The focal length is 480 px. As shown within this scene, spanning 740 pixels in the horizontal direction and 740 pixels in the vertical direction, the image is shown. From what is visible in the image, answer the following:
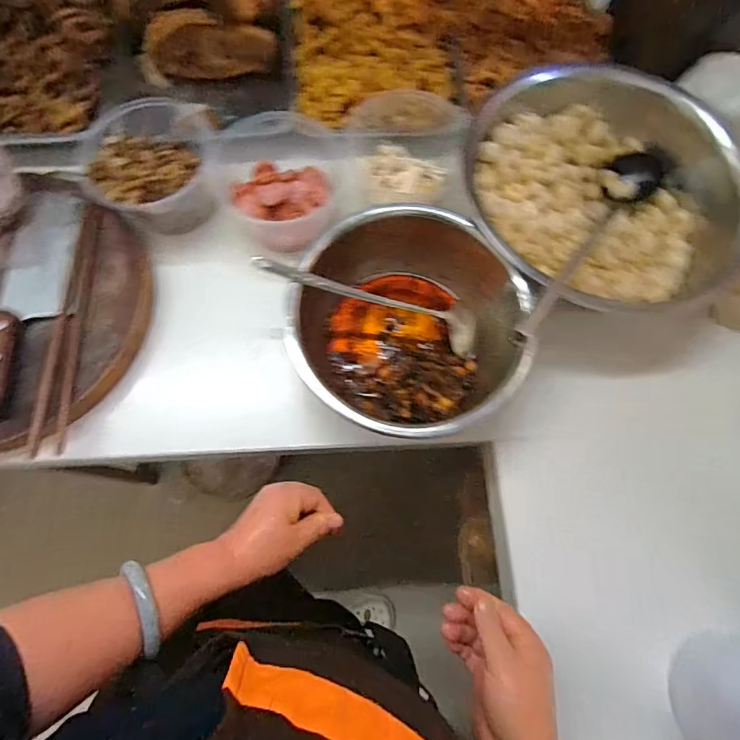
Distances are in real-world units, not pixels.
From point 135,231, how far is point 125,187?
5.3 centimetres

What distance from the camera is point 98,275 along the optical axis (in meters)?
0.581

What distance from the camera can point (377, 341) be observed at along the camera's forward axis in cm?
63.1

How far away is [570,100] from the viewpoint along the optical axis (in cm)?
65.7

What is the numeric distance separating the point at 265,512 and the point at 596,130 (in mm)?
678

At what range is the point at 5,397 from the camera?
1.754 ft

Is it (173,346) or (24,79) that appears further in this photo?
(24,79)

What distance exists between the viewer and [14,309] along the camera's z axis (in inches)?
22.21

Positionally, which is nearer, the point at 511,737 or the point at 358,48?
the point at 511,737

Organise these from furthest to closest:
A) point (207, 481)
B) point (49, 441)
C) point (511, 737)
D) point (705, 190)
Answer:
point (207, 481)
point (705, 190)
point (49, 441)
point (511, 737)

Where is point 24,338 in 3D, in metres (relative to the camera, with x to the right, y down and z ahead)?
(-0.399, -0.038, 0.550)

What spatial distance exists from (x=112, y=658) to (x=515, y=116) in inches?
28.93

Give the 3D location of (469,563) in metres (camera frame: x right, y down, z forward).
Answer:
(0.163, 0.314, 0.827)

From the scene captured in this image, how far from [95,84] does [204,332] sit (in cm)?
42.8

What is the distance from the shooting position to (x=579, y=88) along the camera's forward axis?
2.124ft

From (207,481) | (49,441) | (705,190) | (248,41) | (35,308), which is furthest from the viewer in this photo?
(207,481)

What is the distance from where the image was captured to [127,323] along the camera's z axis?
0.586 m

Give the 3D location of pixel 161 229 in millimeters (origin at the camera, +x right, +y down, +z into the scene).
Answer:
(-272, -185, 614)

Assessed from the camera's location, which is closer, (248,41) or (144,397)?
(144,397)

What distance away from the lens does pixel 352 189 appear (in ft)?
2.071

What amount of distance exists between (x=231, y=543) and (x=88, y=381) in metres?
0.275

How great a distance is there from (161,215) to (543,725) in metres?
0.645

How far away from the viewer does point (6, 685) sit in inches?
12.14
